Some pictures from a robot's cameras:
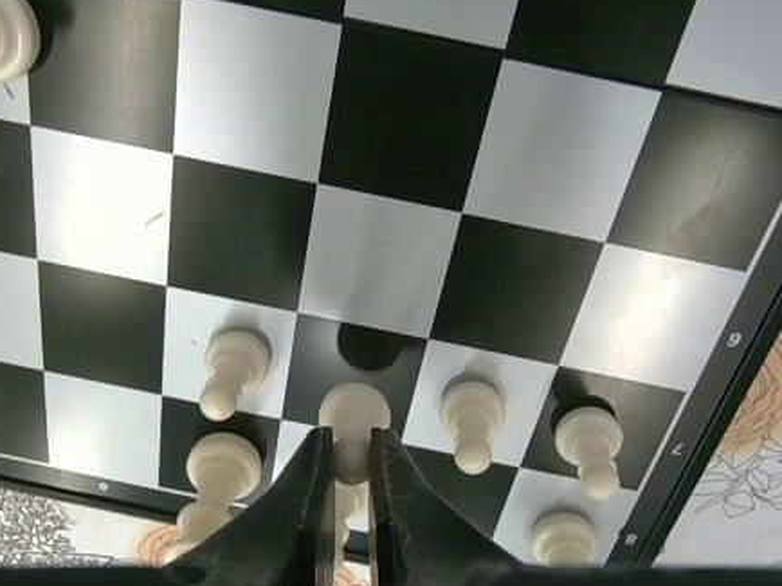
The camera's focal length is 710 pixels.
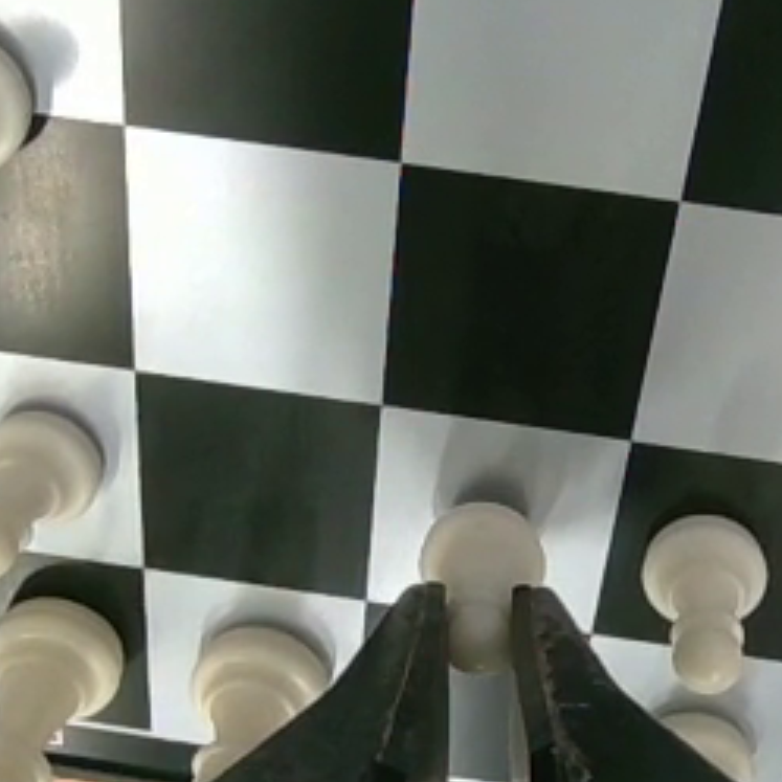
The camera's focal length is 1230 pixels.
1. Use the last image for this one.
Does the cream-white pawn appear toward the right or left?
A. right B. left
A
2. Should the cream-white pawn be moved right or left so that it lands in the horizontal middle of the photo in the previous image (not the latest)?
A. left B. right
B
